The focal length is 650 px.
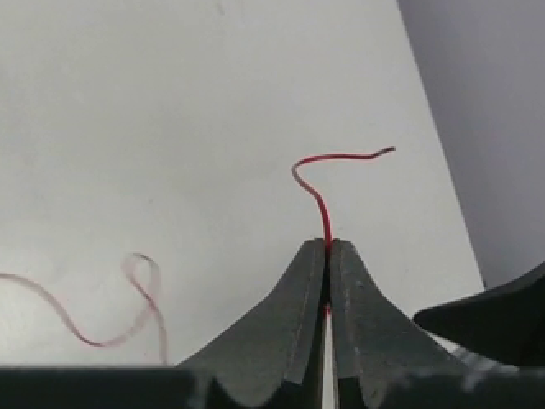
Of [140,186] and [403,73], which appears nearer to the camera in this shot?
[140,186]

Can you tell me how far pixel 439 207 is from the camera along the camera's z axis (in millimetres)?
766

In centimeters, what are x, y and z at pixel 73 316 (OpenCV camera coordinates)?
(-13.8, 7.6, 45.3)

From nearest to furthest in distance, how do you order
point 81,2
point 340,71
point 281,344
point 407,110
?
point 281,344 → point 81,2 → point 340,71 → point 407,110

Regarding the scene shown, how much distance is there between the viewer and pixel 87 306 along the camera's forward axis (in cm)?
46.1

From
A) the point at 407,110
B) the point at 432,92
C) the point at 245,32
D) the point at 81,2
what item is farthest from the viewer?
the point at 432,92

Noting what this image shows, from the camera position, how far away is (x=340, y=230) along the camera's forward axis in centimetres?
64.4

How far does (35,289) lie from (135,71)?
0.192 metres

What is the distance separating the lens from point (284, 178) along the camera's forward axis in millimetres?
608

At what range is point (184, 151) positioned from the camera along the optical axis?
0.542 m

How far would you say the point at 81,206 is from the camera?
1.559 ft

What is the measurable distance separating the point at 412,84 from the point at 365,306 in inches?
28.40

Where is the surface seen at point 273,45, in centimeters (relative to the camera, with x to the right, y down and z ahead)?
(-0.3, -15.9, 63.8)

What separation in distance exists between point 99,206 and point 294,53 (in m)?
0.277

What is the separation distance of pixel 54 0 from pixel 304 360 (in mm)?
480

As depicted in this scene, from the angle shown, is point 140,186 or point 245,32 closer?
point 140,186

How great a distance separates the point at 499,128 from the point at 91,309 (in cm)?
57.4

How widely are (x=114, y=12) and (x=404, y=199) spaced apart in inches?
14.61

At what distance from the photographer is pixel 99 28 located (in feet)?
1.688

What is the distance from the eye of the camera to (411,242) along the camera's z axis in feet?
2.347

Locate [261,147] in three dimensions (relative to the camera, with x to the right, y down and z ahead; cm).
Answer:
(-1.4, -5.3, 59.8)

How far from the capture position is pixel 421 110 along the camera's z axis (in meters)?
0.784
